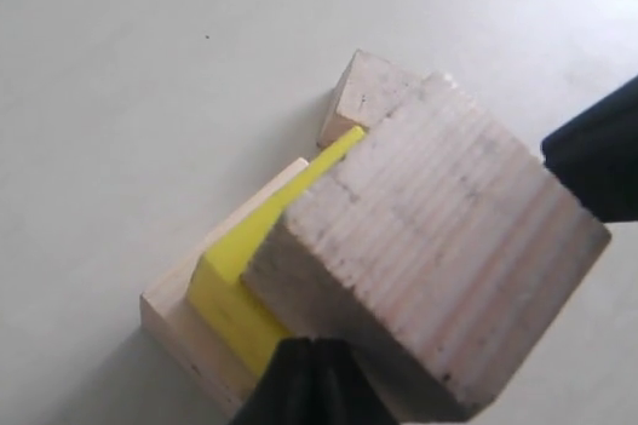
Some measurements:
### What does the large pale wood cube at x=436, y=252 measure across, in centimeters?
4.8 centimeters

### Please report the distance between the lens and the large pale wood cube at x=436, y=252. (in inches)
4.3 inches from the camera.

